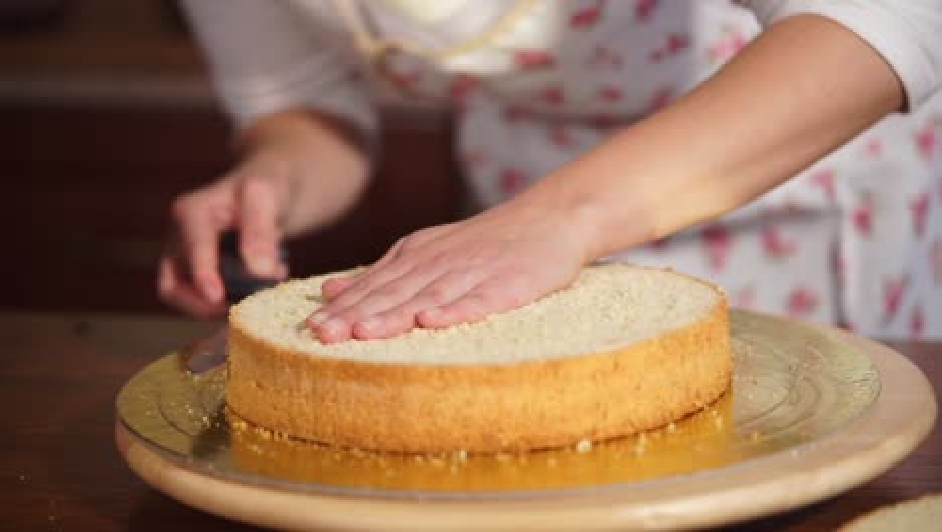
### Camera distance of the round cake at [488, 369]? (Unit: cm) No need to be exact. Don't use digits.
one hundred nineteen centimetres

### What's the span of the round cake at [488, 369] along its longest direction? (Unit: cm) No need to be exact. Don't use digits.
twenty-four centimetres

